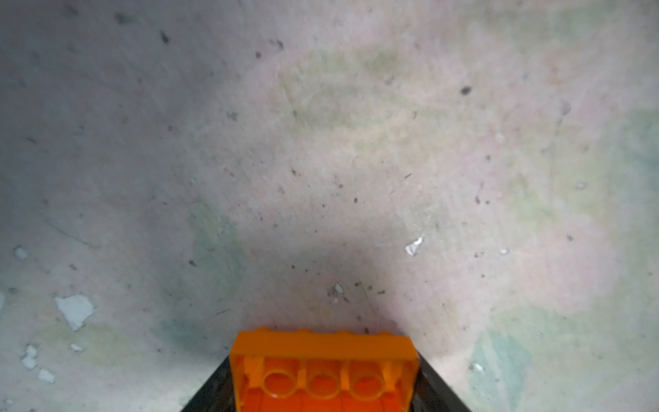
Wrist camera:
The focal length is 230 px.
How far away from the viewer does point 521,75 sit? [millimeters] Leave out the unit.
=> 62
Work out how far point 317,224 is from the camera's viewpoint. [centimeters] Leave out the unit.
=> 7.6
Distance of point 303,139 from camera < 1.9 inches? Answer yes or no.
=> No
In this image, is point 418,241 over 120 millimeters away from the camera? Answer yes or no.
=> No
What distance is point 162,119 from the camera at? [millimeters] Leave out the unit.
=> 65
